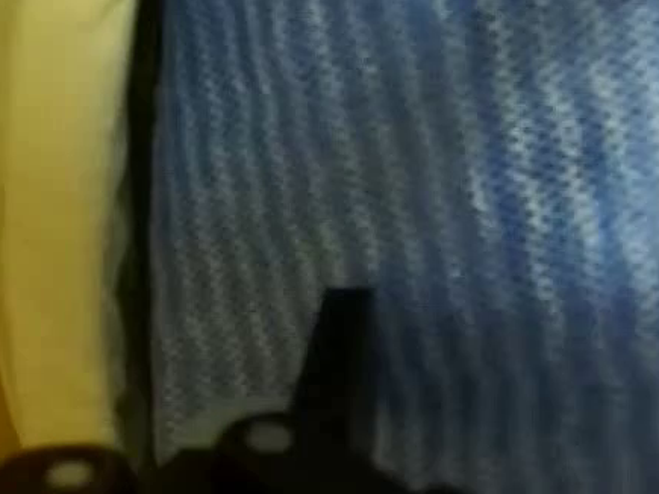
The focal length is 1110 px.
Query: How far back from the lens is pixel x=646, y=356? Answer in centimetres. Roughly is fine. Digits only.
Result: 15
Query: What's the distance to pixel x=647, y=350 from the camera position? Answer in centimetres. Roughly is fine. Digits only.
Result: 15
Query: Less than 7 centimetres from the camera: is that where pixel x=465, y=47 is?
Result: no
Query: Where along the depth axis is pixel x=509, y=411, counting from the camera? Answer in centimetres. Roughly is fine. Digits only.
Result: 16
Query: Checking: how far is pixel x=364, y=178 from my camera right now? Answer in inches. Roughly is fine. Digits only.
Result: 6
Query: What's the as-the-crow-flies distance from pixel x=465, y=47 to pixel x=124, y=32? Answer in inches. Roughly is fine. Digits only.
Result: 2
